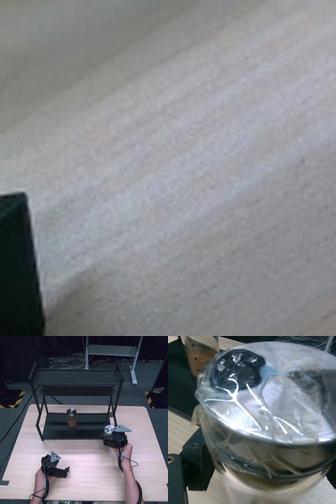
what is distance of the spot at pixel column 83, row 55 to the camera
Answer: About 7.3 inches.
Check: the spot at pixel column 286, row 100 nearer than 15 inches to camera?
Answer: Yes.
Say the depth of the spot at pixel column 46, row 159.
Answer: About 6.7 inches.
If I'm looking through this camera, how far away is the spot at pixel column 168, row 162?
Answer: About 6.4 inches.
How far does the spot at pixel column 286, row 100 sit from the spot at pixel column 168, row 162?
Answer: About 1.4 inches.
